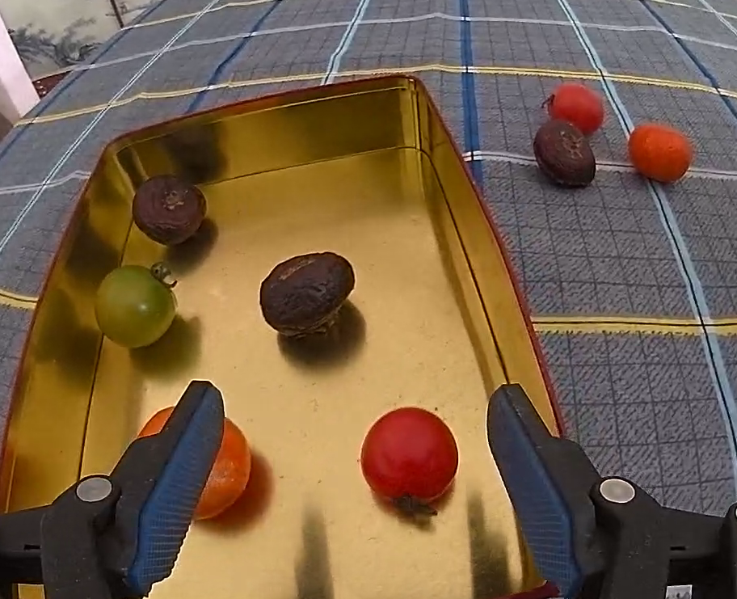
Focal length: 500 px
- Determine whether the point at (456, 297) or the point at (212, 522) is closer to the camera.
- The point at (212, 522).
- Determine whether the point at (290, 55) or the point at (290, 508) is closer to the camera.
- The point at (290, 508).
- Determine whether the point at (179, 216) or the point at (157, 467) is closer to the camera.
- The point at (157, 467).
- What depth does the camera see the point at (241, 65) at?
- ~15.0in.
